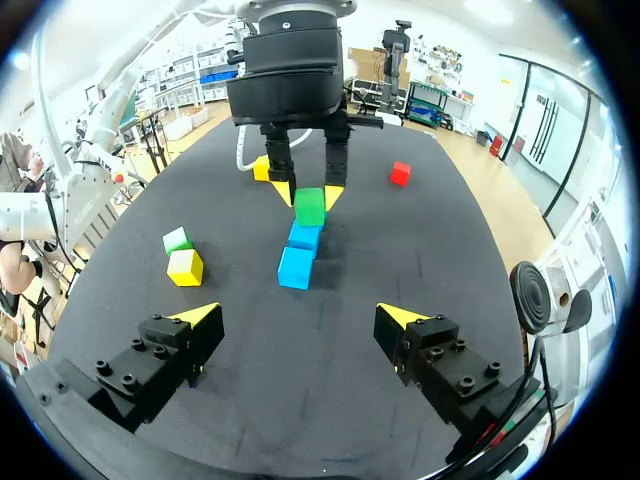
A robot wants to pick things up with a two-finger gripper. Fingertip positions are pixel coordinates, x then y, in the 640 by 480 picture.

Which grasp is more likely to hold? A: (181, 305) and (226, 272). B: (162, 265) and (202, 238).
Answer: B

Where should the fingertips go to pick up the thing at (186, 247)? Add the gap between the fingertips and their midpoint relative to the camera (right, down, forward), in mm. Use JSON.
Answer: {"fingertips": [[162, 251], [213, 270]], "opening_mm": 88, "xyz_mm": [-144, 34, 222]}

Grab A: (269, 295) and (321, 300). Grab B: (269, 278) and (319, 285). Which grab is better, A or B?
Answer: B

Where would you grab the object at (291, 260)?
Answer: [[273, 268], [321, 277]]

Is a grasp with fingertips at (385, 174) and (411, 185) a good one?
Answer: Yes

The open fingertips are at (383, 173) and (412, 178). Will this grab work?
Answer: Yes

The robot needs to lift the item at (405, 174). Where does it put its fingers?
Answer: [[386, 172], [412, 182]]

